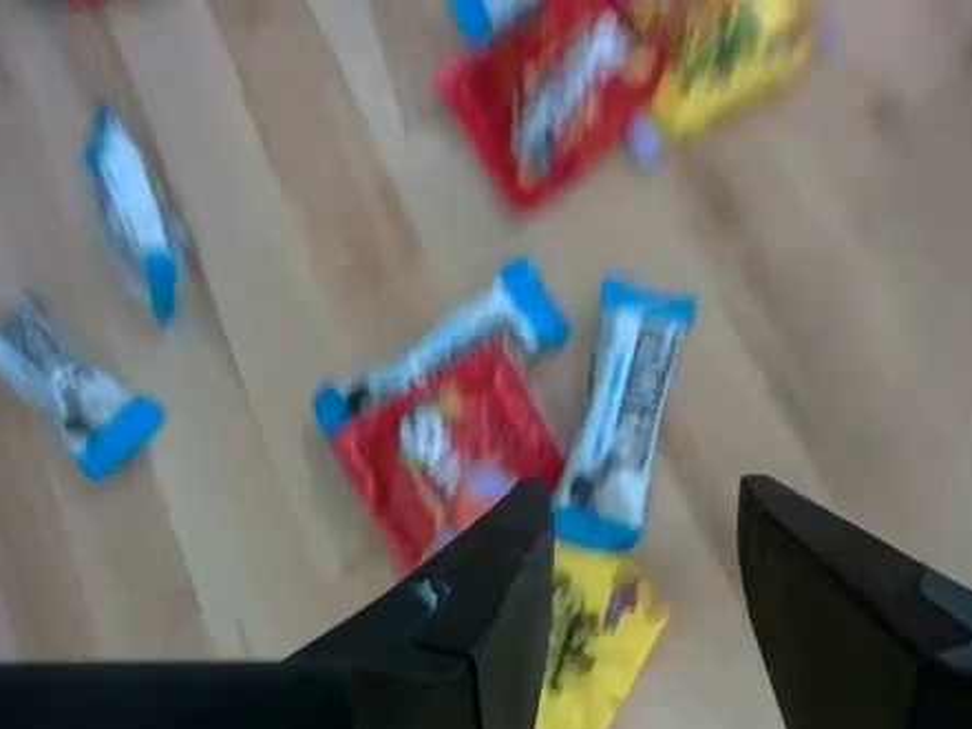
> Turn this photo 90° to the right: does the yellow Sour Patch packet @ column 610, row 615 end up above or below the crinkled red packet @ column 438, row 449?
below
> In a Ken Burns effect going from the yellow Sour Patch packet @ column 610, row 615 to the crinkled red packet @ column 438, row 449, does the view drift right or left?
left
